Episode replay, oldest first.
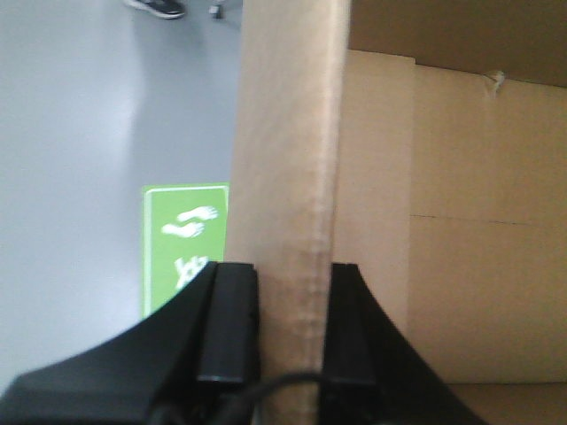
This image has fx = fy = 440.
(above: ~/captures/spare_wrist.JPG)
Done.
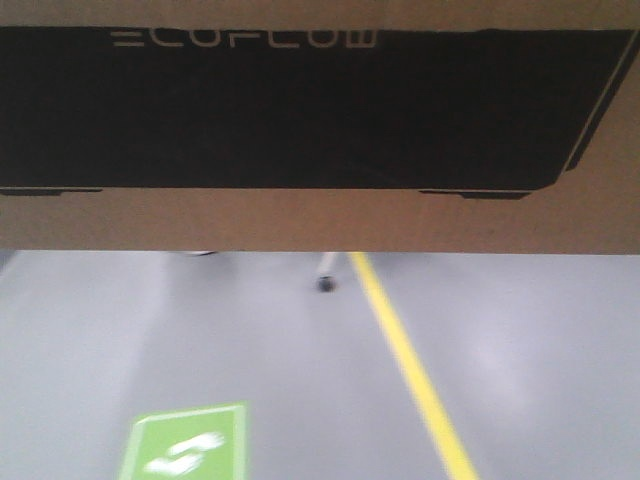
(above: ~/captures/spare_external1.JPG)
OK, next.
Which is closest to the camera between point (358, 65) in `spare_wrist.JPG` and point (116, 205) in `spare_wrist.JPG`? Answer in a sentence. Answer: Depth-wise, of point (358, 65) in `spare_wrist.JPG` and point (116, 205) in `spare_wrist.JPG`, the nearer is point (358, 65) in `spare_wrist.JPG`.
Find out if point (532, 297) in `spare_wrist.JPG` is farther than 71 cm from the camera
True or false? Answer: False.
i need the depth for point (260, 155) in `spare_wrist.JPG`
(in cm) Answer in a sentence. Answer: The depth of point (260, 155) in `spare_wrist.JPG` is 14.0 cm.
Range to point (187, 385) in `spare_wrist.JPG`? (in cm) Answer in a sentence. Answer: The estimated depth of point (187, 385) in `spare_wrist.JPG` from the camera is 7.5 cm.
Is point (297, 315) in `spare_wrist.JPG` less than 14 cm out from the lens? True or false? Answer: True.
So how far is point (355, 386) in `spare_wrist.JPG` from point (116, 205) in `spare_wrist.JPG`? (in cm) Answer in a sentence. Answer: As the crow flies, point (355, 386) in `spare_wrist.JPG` to point (116, 205) in `spare_wrist.JPG` is 127.8 cm.
